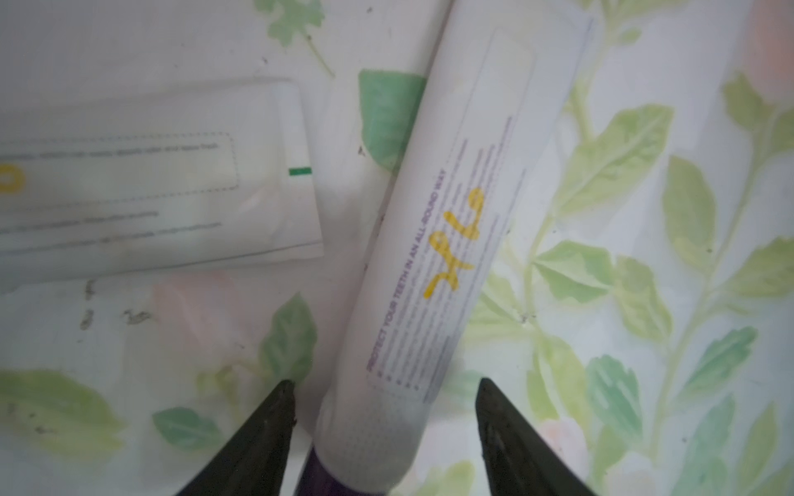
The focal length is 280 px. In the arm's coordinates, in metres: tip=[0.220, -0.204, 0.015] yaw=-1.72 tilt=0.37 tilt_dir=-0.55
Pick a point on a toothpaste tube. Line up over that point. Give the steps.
Toothpaste tube: pixel (451, 223)
Going straight down, the gripper lands at: (391, 398)
Gap right in the picture ~ 0.018 m
Gap up in the picture ~ 0.056 m
Picture right, in the arm's axes = (cos(yaw), sin(yaw)) = (cos(-1.72), sin(-1.72)) = (-0.149, -0.989)
Picture up, in the arm's axes = (-sin(yaw), cos(yaw)) = (0.989, -0.149)
Move = gap right * picture right + gap up * picture up = 0.018 * (-0.149, -0.989) + 0.056 * (0.989, -0.149) = (0.053, -0.026) m
Target = tip + move = (0.220, -0.204) + (0.053, -0.026) = (0.273, -0.230) m
Length of the move = sqrt(0.053**2 + (-0.026)**2) = 0.059 m
Lined up before the move (within 0.02 m)? 0.059 >= 0.02, so no
